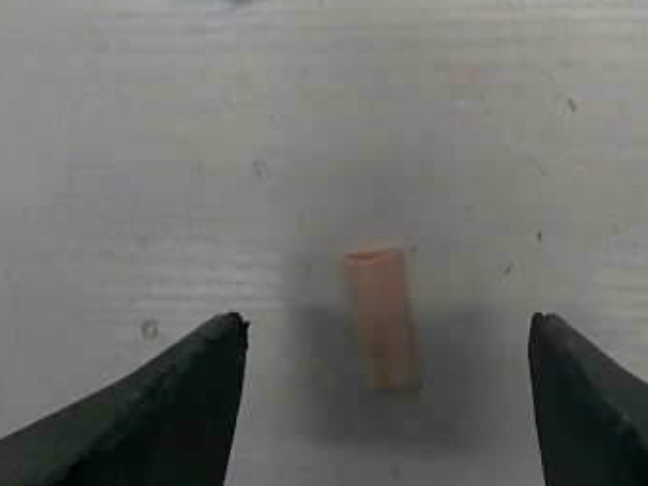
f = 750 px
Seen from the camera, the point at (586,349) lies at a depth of 12.2 cm.
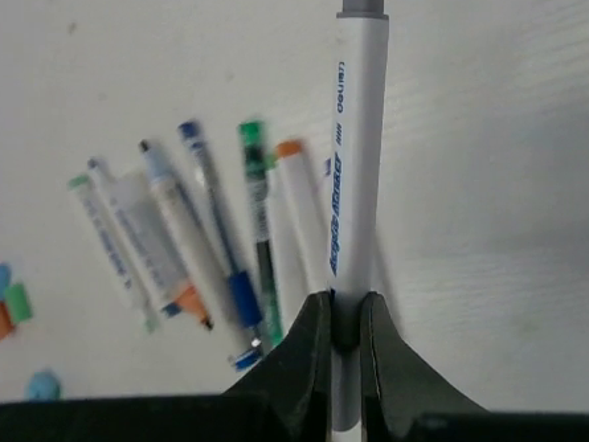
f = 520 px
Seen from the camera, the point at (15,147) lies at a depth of 40.4 cm.
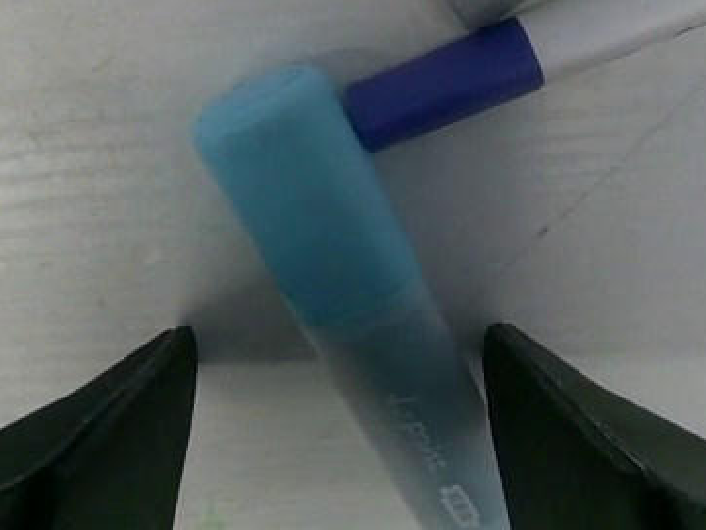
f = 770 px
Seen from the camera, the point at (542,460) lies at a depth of 11.0 cm.
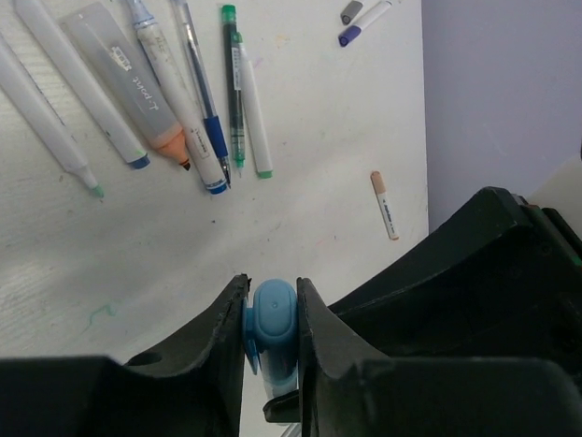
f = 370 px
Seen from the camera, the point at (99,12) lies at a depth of 18.8 cm.
